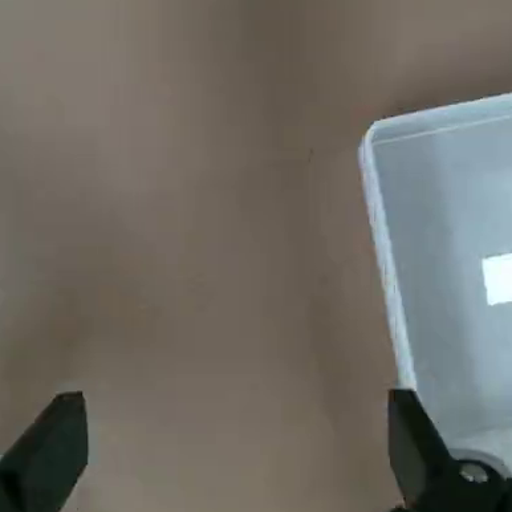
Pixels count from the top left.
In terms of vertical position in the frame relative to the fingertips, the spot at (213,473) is further down.
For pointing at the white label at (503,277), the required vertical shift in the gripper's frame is down.
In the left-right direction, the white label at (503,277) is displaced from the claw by 0.22 m to the right.
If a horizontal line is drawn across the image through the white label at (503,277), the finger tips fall below it.
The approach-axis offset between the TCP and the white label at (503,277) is 0.32 m.
